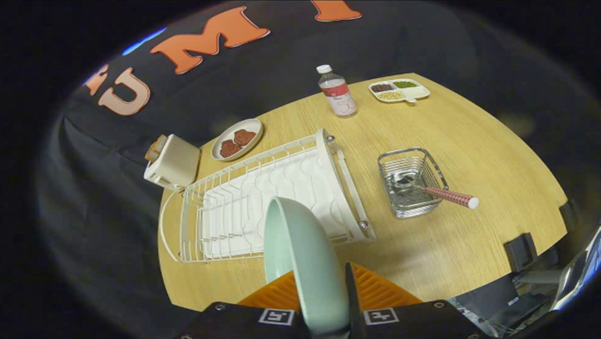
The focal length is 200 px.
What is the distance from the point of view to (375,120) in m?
0.451

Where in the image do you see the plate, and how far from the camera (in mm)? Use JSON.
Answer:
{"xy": [303, 263], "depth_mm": 91}

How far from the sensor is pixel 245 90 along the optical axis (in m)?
0.641

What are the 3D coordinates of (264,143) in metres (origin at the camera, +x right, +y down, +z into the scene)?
(-0.103, -0.087, 0.571)

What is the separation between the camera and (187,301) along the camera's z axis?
1.234 ft

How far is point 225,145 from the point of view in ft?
2.067

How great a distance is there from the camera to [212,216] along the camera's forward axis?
48.3 centimetres

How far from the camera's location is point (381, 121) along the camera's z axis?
44.2 cm

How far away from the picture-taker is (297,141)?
41.2cm

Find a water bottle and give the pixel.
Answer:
[337,91]

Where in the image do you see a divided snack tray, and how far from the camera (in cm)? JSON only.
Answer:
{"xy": [400, 89], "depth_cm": 46.3}

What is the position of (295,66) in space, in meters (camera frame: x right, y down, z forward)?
(-0.027, -0.391, 0.585)

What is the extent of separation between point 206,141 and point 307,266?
83.7 centimetres

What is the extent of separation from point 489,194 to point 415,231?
0.559ft

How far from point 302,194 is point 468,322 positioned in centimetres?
37.7

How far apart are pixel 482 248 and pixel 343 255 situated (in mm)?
248

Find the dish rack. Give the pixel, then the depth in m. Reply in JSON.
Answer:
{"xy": [265, 196], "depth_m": 0.442}

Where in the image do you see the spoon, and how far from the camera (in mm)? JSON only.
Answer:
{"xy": [438, 193], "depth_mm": 207}

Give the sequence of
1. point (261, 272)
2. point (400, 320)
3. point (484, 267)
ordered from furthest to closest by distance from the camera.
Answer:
point (261, 272)
point (484, 267)
point (400, 320)

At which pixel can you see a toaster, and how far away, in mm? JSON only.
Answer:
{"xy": [174, 162], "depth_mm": 561}

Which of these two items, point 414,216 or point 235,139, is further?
point 235,139

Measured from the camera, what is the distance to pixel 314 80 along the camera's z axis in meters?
0.626

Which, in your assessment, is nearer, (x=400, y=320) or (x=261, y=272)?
(x=400, y=320)
